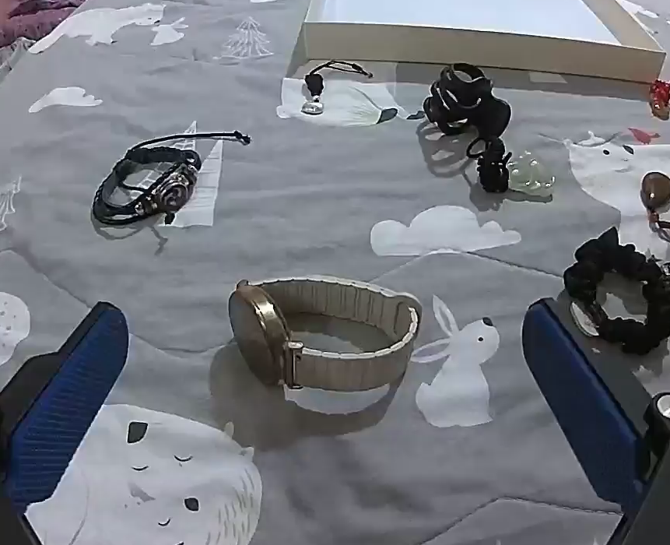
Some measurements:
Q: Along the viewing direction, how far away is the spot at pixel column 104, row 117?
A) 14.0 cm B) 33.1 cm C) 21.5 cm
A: B
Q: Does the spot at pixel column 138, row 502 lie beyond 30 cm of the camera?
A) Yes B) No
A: B
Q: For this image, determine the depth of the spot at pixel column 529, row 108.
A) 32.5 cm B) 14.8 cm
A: A
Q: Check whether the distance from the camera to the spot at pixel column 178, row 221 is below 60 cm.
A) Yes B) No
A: A
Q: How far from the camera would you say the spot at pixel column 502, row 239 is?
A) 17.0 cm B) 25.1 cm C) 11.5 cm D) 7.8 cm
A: B
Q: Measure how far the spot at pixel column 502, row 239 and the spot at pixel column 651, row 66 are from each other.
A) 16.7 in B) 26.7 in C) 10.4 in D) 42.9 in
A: C
